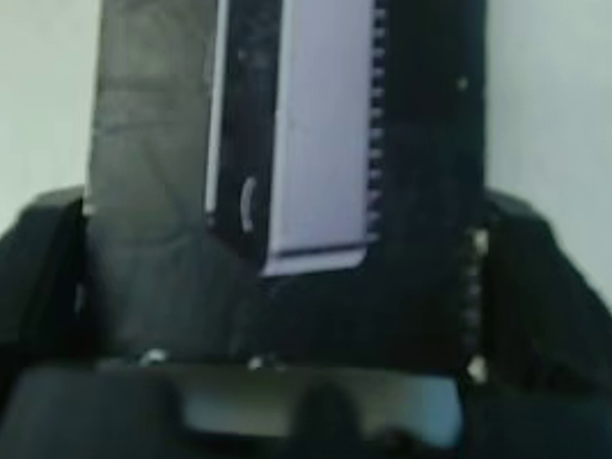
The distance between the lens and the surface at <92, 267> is 3.6 inches.
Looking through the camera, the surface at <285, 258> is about 3.6 inches away.
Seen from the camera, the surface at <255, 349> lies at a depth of 3.5 inches.
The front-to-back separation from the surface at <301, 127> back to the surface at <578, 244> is 1.2 inches.
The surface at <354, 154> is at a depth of 3.8 inches.
